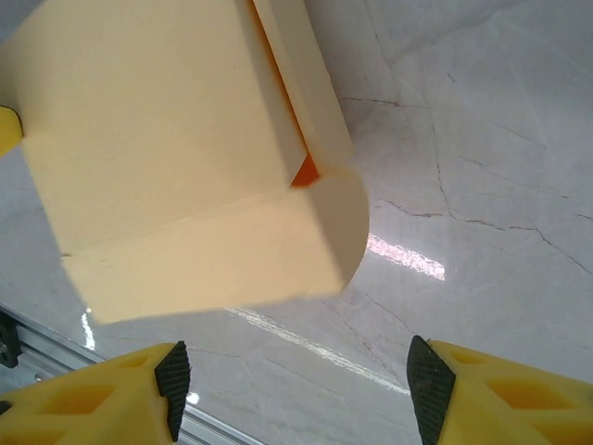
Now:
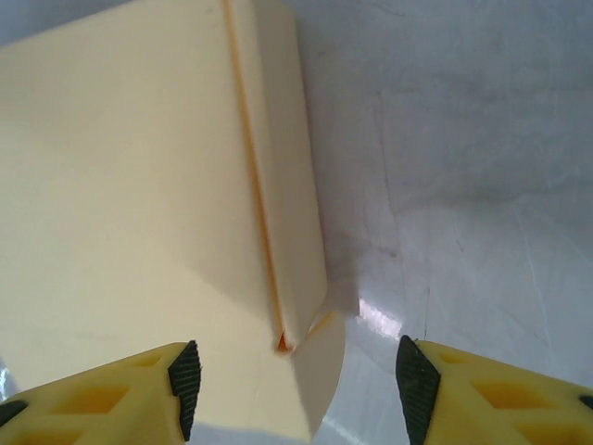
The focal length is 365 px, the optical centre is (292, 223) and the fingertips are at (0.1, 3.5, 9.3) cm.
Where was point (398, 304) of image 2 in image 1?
[410, 150]
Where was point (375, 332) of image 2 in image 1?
[396, 181]
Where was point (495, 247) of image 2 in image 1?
[481, 69]
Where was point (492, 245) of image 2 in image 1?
[479, 67]
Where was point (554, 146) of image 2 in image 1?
out of view
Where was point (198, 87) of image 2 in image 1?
out of view
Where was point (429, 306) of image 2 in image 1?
[436, 143]
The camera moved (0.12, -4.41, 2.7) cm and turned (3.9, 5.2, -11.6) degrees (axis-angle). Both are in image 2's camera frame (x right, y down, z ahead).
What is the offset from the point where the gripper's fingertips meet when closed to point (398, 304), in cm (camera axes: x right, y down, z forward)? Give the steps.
Same point in image 1: (410, 150)
Lens distortion: small
With the camera's turn undone = (410, 150) rotated by (-3.9, -5.2, 11.6) degrees = (383, 198)
Parallax in y = 198 - 304 = -106 px
Pixels from centre = 198 - 223 = -25 px
Depth = (focal length * move down - pixels from centre * move ahead) / parallax = (365 * (-4.41) - (-25) * 2.7) / (-106) = (-1609.65 - (-67.5)) / (-106) = -1542.15 / (-106) = 14.5 cm
Right of the camera = (x - centre x) * depth / focal length = (398 - 292) * 14.5 / 365 = 4.2 cm
Down from the camera = (y - centre y) * depth / focal length = (304 - 223) * 14.5 / 365 = 3.2 cm
From the fingertips = (right, down, depth) - fingertips = (4.2, 3.2, 14.5) - (0.1, 3.5, 9.3) = (4.1, -0.3, 5.2) cm
Between the fingers? no
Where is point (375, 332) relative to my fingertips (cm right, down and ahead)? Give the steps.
Same point in image 1: (396, 181)
Lens distortion: small
With the camera's turn undone = (396, 181) rotated by (-3.9, -5.2, 11.6) degrees = (365, 224)
Parallax in y = 224 - 332 = -108 px
Pixels from centre = 224 - 223 = 1 px
Depth = (focal length * move down - pixels from centre * move ahead) / parallax = (365 * (-4.41) - 1 * 2.7) / (-108) = (-1609.65 - 2.7) / (-108) = -1612.35 / (-108) = 14.9 cm
Right of the camera = (x - centre x) * depth / focal length = (375 - 292) * 14.9 / 365 = 3.4 cm
Down from the camera = (y - centre y) * depth / focal length = (332 - 223) * 14.9 / 365 = 4.4 cm
From the fingertips = (right, down, depth) - fingertips = (3.4, 4.4, 14.9) - (0.1, 3.5, 9.3) = (3.3, 0.9, 5.6) cm
Between the fingers? no
